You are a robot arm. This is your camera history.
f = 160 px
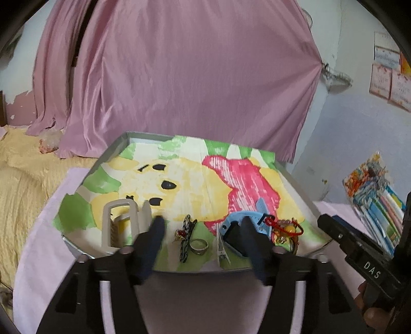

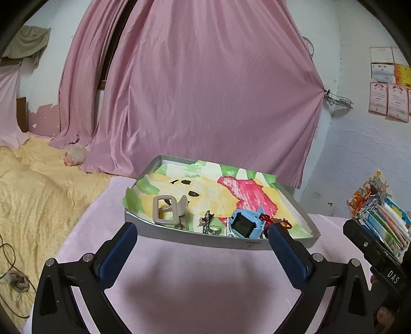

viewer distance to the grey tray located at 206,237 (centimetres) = 20
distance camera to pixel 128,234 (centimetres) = 9
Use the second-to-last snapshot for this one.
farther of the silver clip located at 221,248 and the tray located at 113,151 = tray
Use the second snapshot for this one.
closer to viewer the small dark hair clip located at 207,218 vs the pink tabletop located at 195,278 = pink tabletop
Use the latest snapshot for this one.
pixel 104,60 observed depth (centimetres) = 80
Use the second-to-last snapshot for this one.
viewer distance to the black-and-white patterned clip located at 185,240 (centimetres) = 16
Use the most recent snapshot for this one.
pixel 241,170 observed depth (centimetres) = 44
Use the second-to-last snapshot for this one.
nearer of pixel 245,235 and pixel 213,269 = pixel 245,235
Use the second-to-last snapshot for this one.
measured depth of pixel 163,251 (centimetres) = 15
